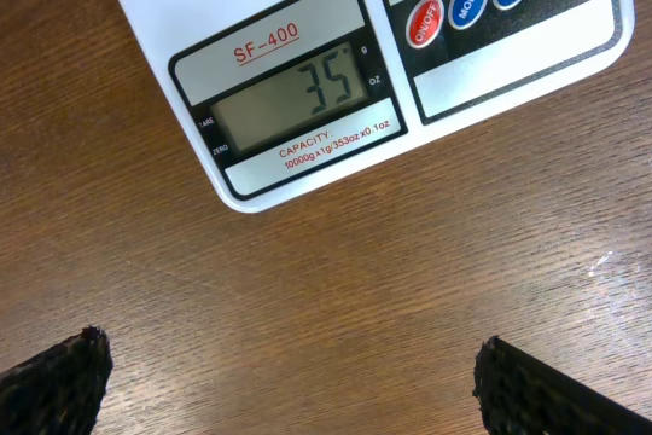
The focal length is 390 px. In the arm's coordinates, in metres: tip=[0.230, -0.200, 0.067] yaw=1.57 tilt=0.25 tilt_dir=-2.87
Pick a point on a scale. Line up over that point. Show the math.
Scale: pixel (314, 85)
Spot straight below the gripper: (310, 258)
Gap right in the image ≈ 0.002 m
Gap up in the image ≈ 0.070 m
Image right, in the arm's axes = (cos(yaw), sin(yaw)) = (cos(1.57), sin(1.57)) = (0.001, 1.000)
Image up, in the arm's axes = (-sin(yaw), cos(yaw)) = (-1.000, 0.001)
Move = gap right * image right + gap up * image up = 0.002 * (0.001, 1.000) + 0.070 * (-1.000, 0.001) = (-0.070, 0.002) m
New position = tip + move = (0.230, -0.200) + (-0.070, 0.002) = (0.160, -0.198) m
Length of the move = sqrt((-0.070)^2 + 0.002^2) = 0.070 m
Lined up before moving (within 0.02 m)? 0.070 >= 0.02, so no
